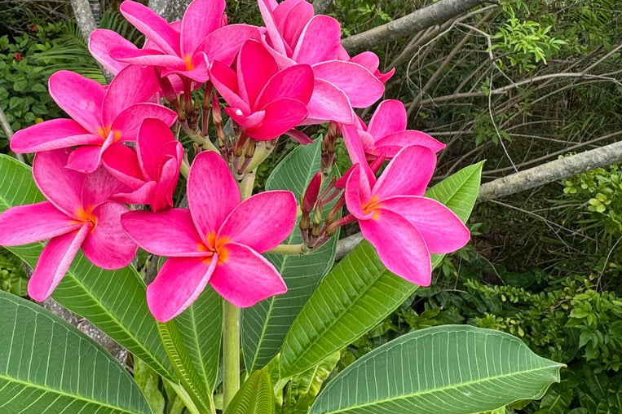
Quick check: width of the green stem near (231, 350) in inches?
0.4
Quick check: width of the pink plumeria flower near (213, 241) in inches?
2.9
distance from the green stem near (231, 350) to the pink plumeria flower near (213, 241) in inches?
4.7
As seen in the photo, which lies farther from the camera: the pink plumeria flower near (213, 241) or the green stem near (231, 350)?
green stem
